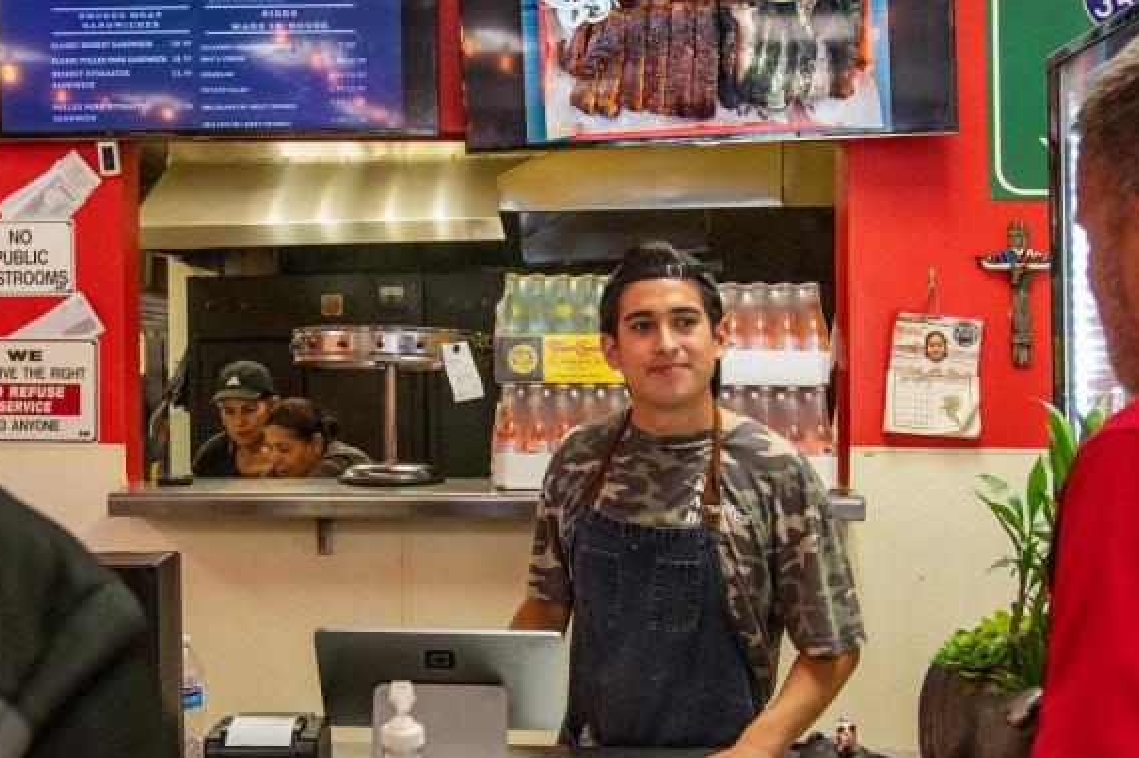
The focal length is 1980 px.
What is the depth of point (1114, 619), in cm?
125.0
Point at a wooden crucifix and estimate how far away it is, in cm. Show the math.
Location: (1020, 284)
Edges: (1016, 224), (1022, 368)
Span in the image = sqrt((1022 - 1016)^2 + (368 - 224)^2) = 144 px
Real span ≈ 25.1 cm
Depth = focal length * real span / span in the image = 1980 * 25.1 / 144 = 345.1 cm
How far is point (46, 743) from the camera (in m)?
1.076
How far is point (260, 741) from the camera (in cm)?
203.3
